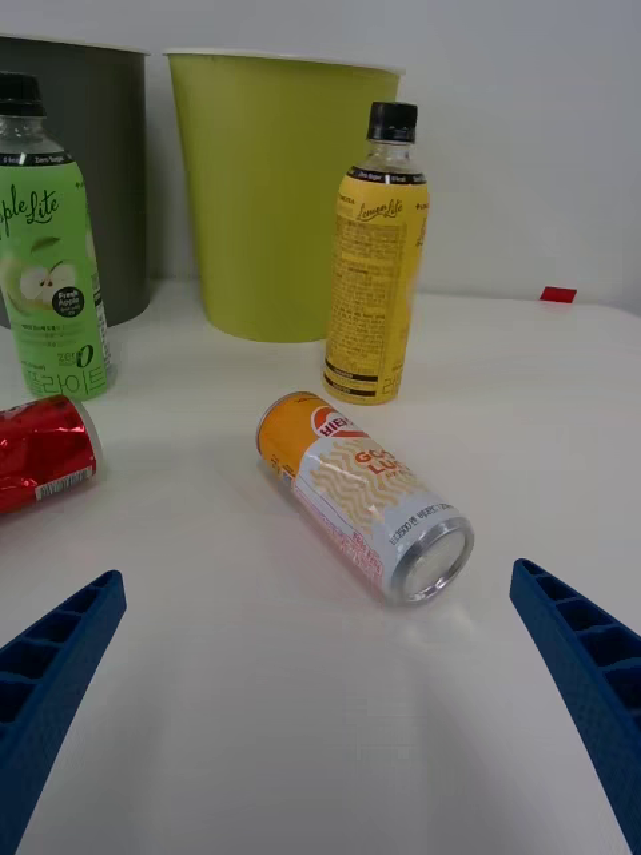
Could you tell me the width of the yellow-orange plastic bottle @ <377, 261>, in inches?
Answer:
Around 2.4 inches across.
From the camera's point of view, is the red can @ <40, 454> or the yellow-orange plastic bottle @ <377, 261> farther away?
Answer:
The yellow-orange plastic bottle is further.
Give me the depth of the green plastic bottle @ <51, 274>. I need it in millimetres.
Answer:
Approximately 338 millimetres.
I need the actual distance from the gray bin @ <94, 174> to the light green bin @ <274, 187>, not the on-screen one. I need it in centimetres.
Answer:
Looks like 15.3 centimetres.
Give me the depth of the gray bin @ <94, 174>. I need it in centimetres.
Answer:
Roughly 43.6 centimetres from the viewpoint.
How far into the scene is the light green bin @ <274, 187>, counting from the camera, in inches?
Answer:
Around 16.8 inches.
